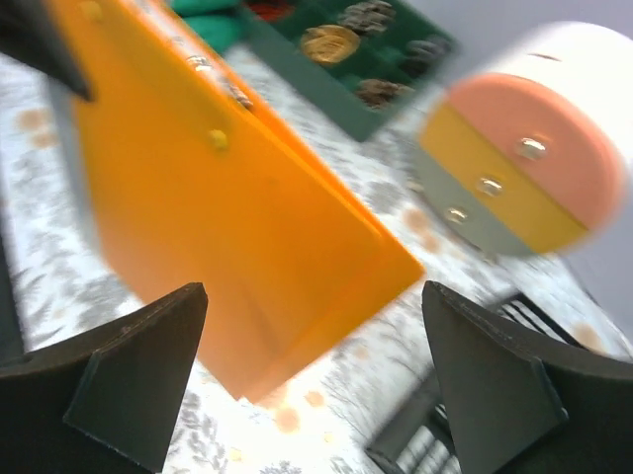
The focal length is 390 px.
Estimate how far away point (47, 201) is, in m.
0.505
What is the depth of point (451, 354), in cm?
11.6
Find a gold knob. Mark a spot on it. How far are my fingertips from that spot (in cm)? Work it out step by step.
Where the fingertips would meet: pixel (313, 291), depth ≈ 14.9 cm
Gold knob: pixel (489, 187), depth ≈ 45.7 cm
Forward = object depth − fingertip depth = 45.7 − 14.9 = 30.8 cm
Right of the fingertips ≈ 20.5 cm
Down from the fingertips ≈ -8.3 cm
Distance = √(forward² + right² + down²) = √(30.8² + 20.5² + (-8.3)²) = 37.9 cm
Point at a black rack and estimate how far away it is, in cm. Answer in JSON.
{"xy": [413, 420], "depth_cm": 39.2}
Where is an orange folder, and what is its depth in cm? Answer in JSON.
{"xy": [210, 195], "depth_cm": 18.8}
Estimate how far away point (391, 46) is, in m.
0.704
